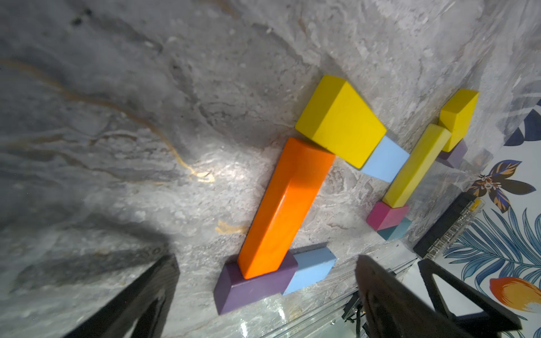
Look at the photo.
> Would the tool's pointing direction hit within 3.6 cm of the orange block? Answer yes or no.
yes
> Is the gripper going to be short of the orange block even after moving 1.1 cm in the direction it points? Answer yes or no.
yes
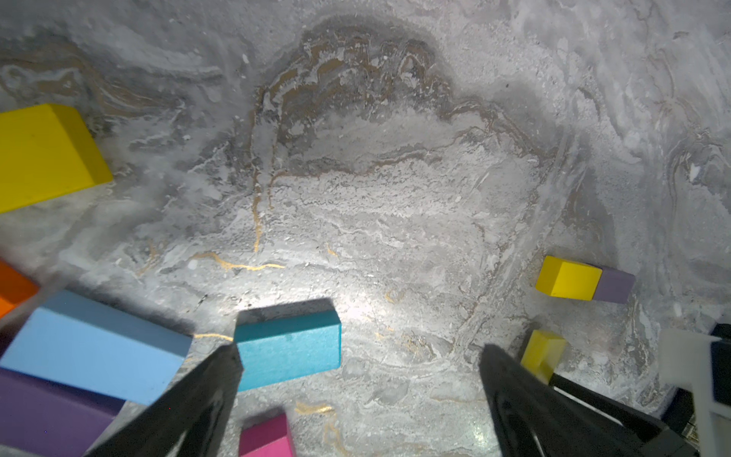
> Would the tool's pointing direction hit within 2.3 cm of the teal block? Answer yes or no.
no
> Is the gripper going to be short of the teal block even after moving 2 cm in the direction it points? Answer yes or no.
yes
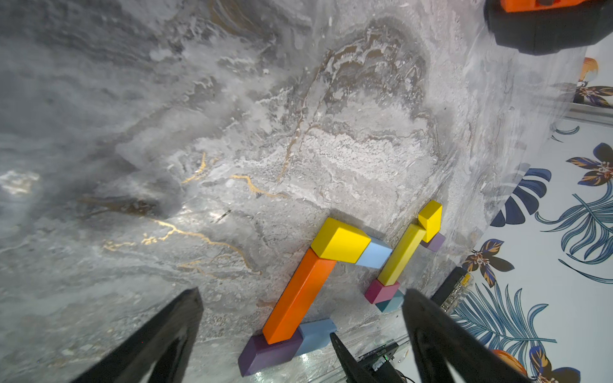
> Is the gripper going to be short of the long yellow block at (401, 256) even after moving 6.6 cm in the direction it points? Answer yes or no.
yes
